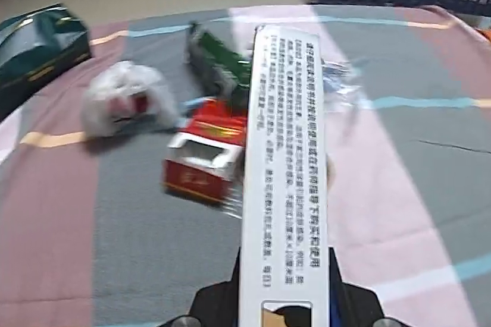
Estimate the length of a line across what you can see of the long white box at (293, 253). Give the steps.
Actual size ≈ 2.3 cm
Endpoints: (240, 253), (328, 254)
Apparent size = √((328 - 240)² + (254 - 253)²) = 88 px
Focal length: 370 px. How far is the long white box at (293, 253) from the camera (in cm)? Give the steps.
Distance from the camera = focal length × actual size / apparent size = 370 × 2.3 / 88 = 9.7 cm
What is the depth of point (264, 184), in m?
0.097
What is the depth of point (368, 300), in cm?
8.9
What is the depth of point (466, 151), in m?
0.364
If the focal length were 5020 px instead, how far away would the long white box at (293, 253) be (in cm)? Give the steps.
Distance from the camera = focal length × actual size / apparent size = 5020 × 2.3 / 88 = 131.2 cm
